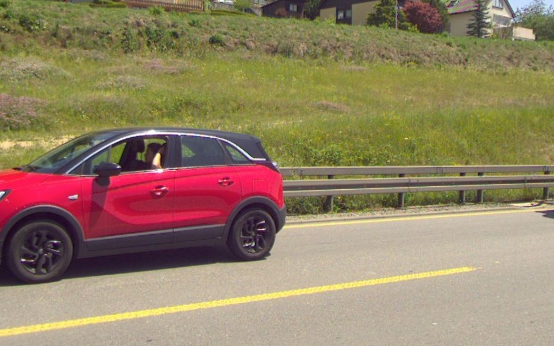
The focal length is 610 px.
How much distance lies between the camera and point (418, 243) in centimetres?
881

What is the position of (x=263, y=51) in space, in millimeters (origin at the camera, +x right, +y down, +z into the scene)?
(-953, -7716, 39893)

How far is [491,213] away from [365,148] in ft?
21.2

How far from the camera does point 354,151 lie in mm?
17945

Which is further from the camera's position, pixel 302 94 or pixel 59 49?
pixel 59 49

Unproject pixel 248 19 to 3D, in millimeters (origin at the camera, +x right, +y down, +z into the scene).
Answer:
(-2106, -10921, 44269)

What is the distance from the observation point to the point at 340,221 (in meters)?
10.6

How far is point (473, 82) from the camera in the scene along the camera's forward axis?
137 ft

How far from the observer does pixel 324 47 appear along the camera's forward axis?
44.1 meters

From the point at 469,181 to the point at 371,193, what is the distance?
8.82 ft

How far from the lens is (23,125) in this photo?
61.0ft

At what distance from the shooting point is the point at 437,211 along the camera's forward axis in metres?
12.5

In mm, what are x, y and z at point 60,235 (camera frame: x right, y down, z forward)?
(-2253, 620, 6163)

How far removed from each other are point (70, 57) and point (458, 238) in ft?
91.7

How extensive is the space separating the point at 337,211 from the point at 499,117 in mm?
15425

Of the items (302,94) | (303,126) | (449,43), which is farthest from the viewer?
(449,43)

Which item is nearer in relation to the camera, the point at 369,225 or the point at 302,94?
the point at 369,225

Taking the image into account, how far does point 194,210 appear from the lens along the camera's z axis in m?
6.98

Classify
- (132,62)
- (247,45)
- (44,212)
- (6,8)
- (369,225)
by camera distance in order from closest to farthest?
(44,212), (369,225), (132,62), (6,8), (247,45)

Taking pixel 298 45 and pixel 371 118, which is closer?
pixel 371 118

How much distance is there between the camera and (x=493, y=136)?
23171 millimetres

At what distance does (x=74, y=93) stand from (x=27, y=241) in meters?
16.5

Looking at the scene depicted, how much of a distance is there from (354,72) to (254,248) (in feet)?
105
